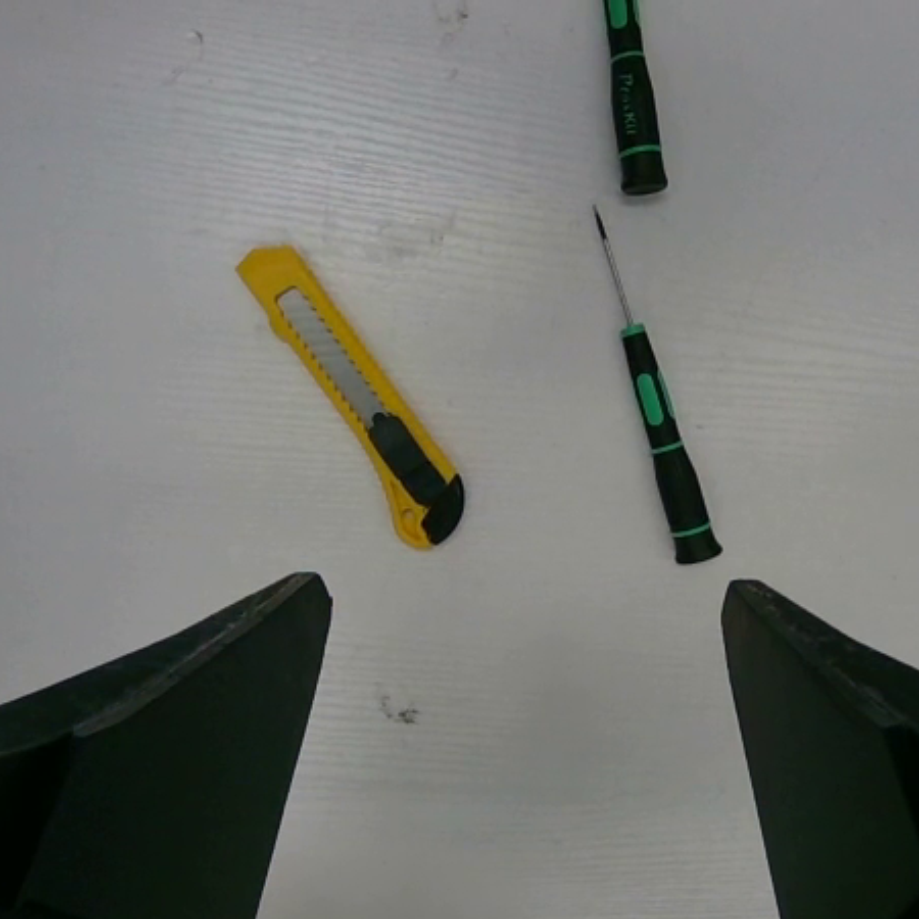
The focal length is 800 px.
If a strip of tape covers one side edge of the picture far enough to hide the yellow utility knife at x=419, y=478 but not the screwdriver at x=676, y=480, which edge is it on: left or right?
Left

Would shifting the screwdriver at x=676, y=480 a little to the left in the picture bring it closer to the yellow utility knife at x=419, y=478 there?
Yes

